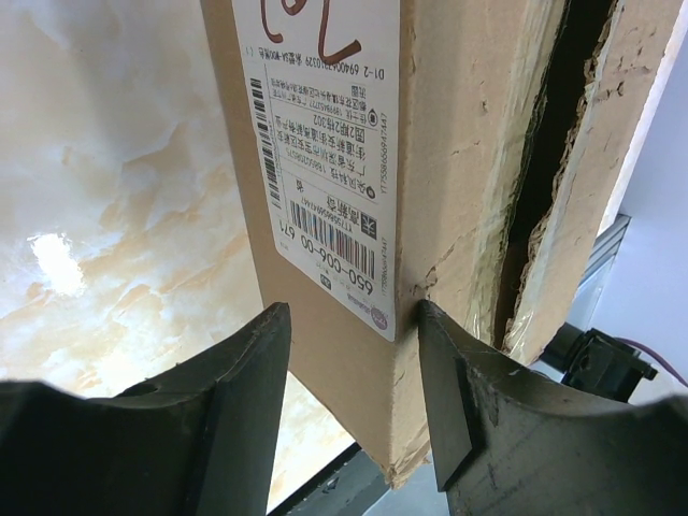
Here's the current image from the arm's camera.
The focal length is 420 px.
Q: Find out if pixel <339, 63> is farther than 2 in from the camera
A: yes
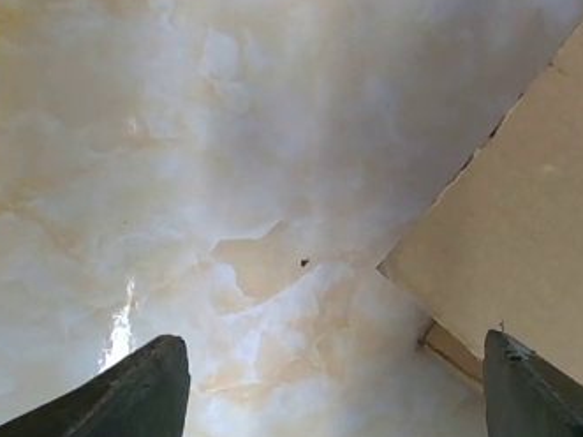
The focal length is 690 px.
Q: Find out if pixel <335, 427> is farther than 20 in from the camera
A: no
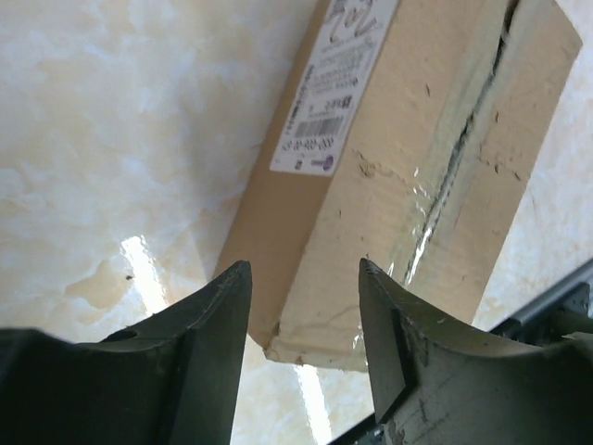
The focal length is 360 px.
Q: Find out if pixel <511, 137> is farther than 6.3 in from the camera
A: yes
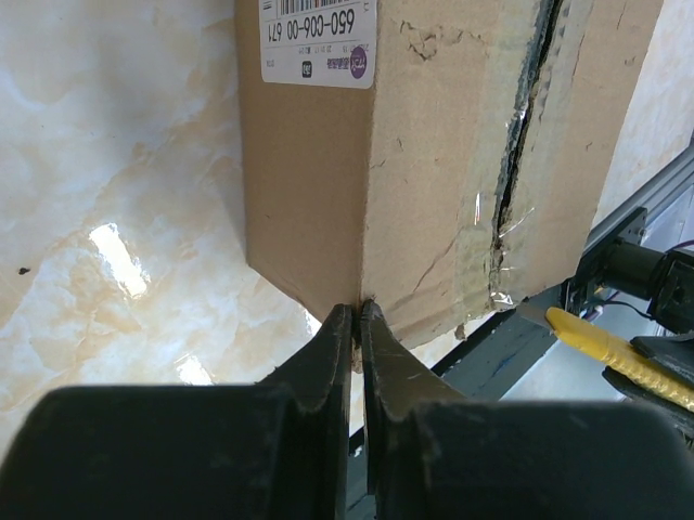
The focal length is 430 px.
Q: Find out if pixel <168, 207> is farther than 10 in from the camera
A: no
